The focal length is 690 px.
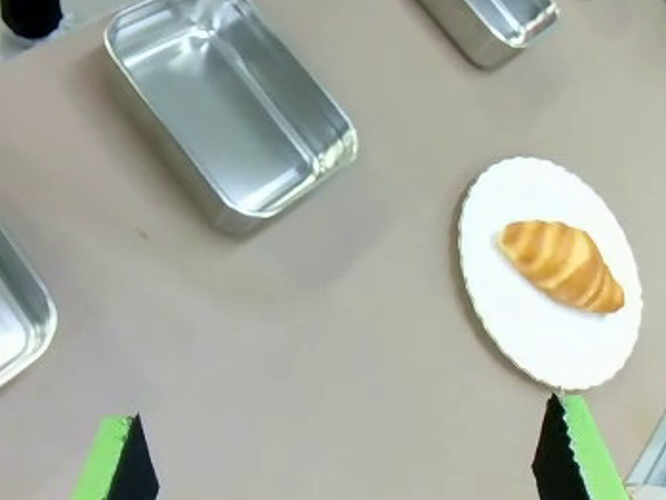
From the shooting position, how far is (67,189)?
1.495 feet

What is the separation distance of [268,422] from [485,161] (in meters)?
0.33

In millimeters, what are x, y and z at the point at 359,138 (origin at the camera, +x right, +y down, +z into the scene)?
(23, -95, 586)

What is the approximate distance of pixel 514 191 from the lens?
0.63m

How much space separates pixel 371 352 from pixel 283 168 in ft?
0.52

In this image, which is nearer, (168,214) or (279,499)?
(279,499)

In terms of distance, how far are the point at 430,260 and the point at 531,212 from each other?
13.0 cm

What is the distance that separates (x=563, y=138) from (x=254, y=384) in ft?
1.44

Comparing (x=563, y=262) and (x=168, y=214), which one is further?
(x=563, y=262)

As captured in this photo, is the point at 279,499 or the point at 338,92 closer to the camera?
the point at 279,499

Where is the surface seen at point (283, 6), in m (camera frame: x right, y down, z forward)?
(-0.043, -0.220, 0.598)

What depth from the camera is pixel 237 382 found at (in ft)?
1.52

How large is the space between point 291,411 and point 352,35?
0.35 m

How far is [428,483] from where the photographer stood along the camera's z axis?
19.69 inches

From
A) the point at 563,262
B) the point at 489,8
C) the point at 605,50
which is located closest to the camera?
the point at 563,262

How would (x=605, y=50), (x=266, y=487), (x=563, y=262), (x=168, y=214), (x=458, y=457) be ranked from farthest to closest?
(x=605, y=50) → (x=563, y=262) → (x=458, y=457) → (x=168, y=214) → (x=266, y=487)

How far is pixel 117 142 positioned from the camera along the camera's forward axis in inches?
19.05

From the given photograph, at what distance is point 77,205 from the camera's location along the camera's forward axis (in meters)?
0.46

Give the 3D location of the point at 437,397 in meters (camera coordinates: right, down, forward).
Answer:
(0.083, 0.116, 0.531)

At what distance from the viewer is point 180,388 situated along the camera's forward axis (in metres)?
0.45

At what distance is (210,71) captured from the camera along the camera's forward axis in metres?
0.54

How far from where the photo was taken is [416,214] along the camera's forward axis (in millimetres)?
583

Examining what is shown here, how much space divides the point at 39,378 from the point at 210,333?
0.400 ft
